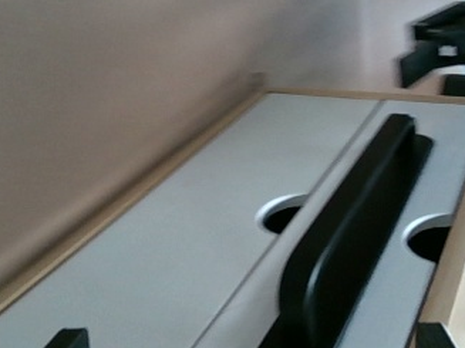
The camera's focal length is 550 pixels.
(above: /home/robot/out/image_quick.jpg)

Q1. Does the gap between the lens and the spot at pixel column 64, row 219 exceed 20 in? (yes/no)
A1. No.

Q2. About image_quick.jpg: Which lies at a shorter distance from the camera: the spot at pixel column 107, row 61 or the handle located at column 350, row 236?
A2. handle located at column 350, row 236

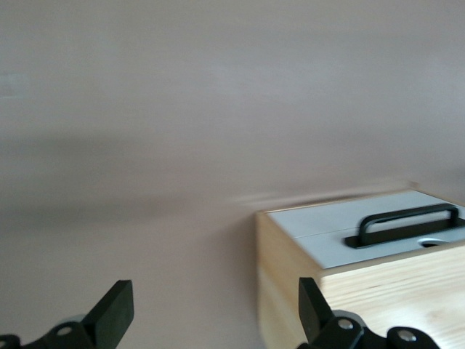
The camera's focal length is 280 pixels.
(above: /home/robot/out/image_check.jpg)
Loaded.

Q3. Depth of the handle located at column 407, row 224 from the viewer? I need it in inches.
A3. 15.5

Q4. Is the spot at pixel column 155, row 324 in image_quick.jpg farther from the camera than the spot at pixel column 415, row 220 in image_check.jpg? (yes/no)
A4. No.

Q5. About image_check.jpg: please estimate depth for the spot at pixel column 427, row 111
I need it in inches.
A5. 20.8

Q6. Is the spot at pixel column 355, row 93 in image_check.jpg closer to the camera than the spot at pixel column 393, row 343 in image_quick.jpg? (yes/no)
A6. No.

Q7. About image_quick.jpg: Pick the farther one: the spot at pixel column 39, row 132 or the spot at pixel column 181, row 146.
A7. spot at pixel column 181, row 146

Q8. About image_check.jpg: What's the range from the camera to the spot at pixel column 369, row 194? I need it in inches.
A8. 21.3

